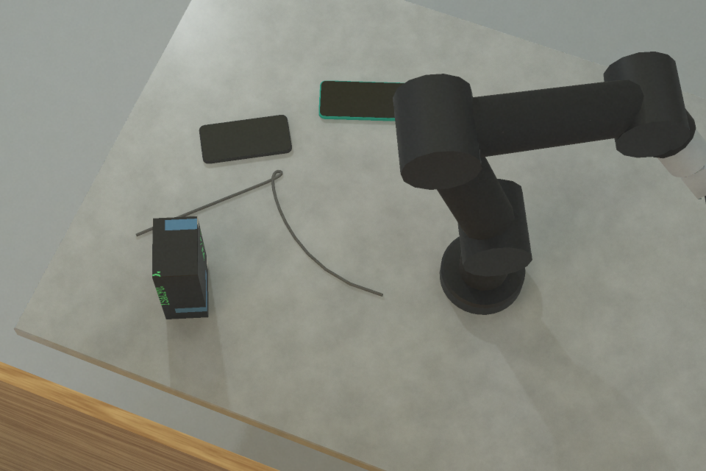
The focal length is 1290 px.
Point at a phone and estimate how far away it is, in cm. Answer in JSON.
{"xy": [245, 139], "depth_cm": 210.0}
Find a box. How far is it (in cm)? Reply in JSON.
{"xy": [180, 267], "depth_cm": 183.3}
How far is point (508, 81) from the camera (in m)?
2.16
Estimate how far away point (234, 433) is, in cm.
261.0
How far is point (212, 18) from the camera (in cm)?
220.9
